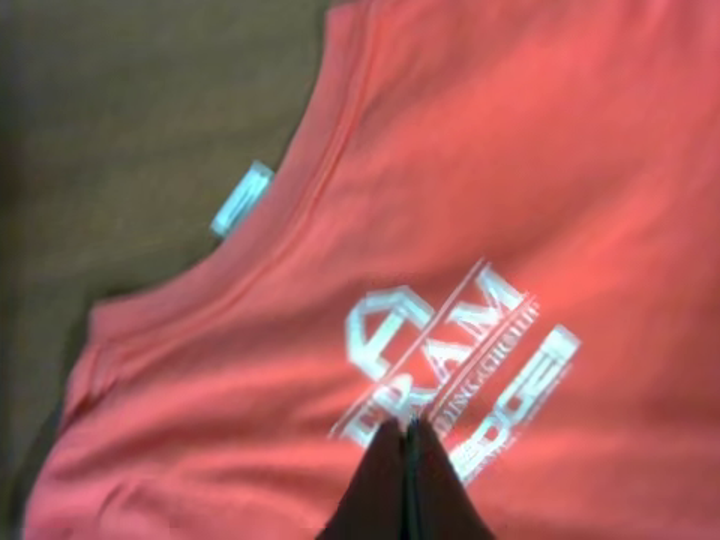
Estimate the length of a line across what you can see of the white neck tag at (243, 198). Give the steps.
Physical size ≈ 4.0 cm
Edge pixels: (216, 235), (267, 166)
Size in the image = √((267 - 216)² + (235 - 166)²) = 86 px
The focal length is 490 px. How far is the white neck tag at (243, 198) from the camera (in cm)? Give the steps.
Depth = focal length × physical size / size in the image = 490 × 4.0 / 86 = 22.8 cm
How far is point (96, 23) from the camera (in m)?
0.221
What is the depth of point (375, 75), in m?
0.225
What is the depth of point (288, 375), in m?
0.225
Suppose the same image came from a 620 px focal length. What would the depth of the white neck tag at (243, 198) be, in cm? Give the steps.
Depth = focal length × physical size / size in the image = 620 × 4.0 / 86 = 28.8 cm
